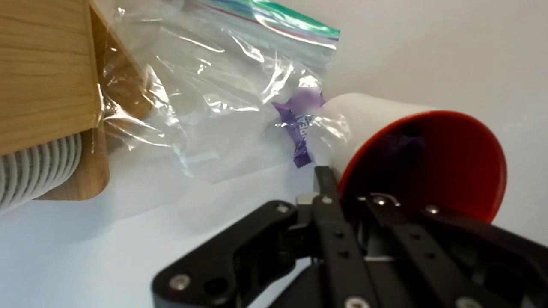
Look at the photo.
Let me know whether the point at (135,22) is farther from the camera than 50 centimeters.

no

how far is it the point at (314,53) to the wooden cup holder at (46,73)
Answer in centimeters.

19.0

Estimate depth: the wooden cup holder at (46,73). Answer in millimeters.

196

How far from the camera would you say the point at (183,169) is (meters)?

0.286

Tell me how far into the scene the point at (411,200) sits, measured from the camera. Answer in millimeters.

213

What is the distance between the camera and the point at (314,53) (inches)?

10.3

